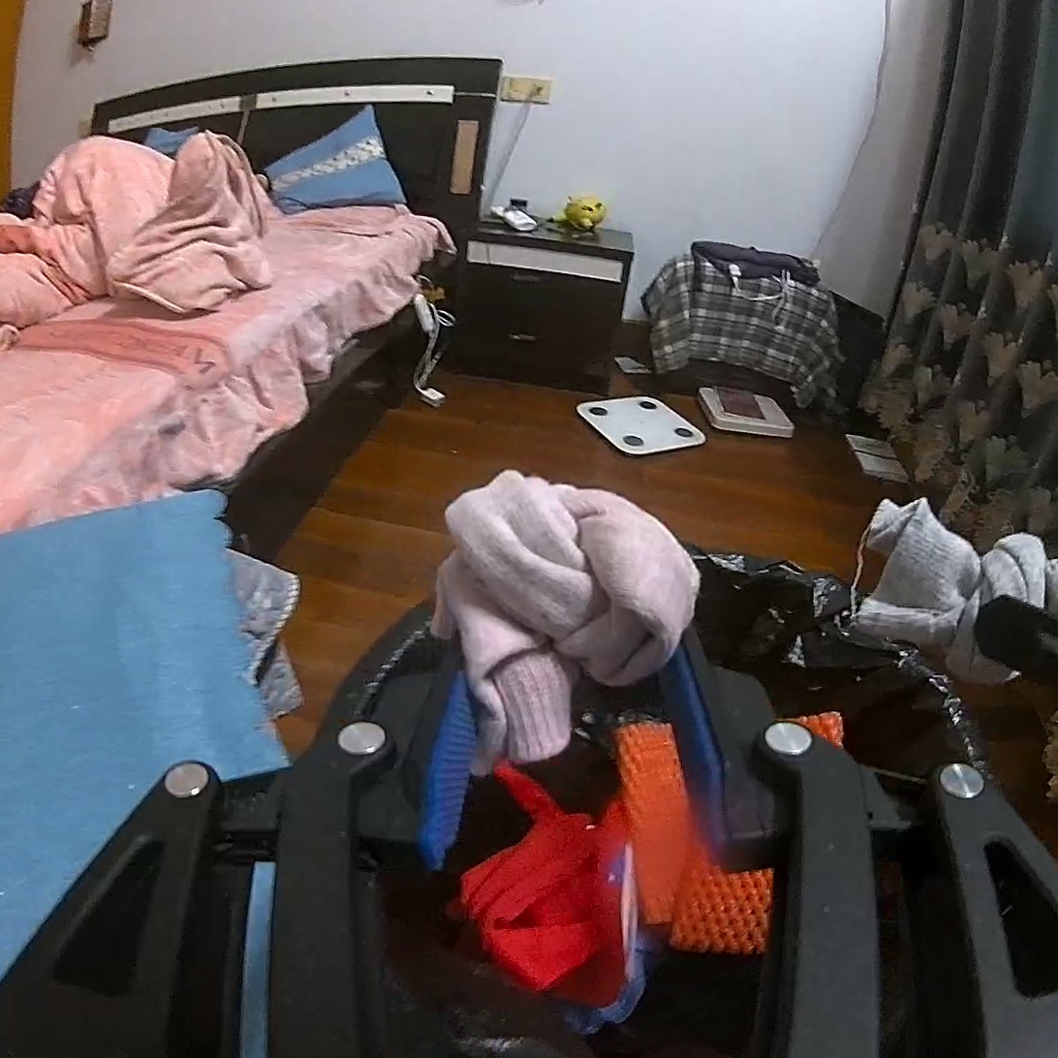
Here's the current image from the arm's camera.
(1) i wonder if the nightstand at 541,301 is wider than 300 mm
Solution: Yes
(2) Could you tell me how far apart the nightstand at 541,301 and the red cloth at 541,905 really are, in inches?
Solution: roughly 64.0 in
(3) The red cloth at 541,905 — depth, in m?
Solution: It's 0.249 m away.
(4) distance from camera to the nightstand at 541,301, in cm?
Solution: I'd estimate 168.6 cm.
